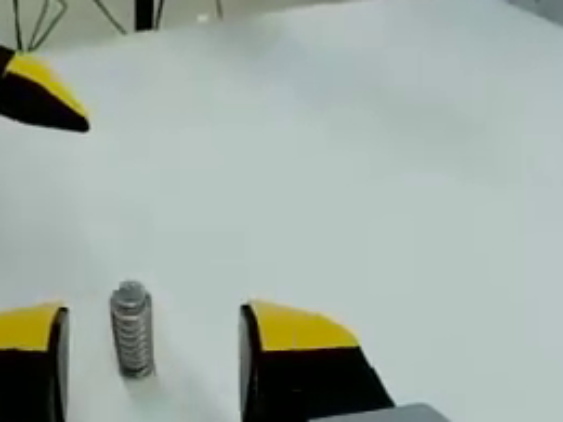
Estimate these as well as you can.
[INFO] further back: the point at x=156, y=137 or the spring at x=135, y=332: point at x=156, y=137
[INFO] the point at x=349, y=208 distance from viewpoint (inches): 12.0
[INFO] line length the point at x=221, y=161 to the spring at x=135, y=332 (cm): 18.0
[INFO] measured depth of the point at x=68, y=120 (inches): 7.5
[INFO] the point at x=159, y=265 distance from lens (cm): 24.2
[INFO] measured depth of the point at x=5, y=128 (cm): 31.0
